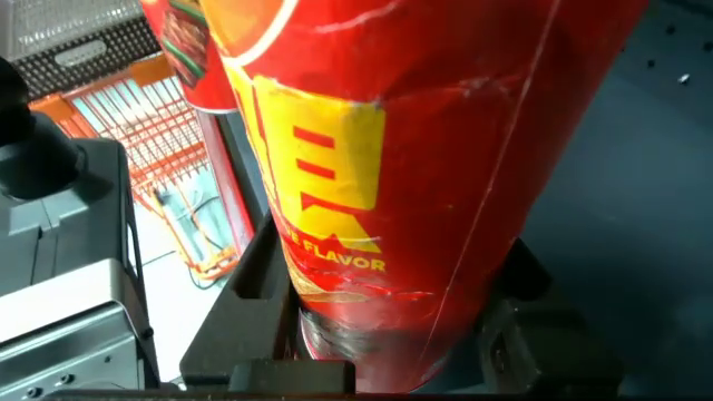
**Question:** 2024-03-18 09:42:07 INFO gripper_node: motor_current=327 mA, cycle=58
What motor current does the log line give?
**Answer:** 327 mA

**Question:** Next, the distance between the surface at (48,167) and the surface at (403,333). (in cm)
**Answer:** 46.8

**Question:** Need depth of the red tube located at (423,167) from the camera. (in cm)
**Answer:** 4.8

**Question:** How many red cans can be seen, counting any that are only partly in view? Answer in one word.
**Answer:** Two

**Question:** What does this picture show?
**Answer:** A close-up of a shiny printed container between the dark jaws of a gripper, with machine parts and a barred frame in the background.

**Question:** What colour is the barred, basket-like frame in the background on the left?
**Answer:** The barred frame is orange.

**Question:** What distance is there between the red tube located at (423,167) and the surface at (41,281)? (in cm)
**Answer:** 44.8

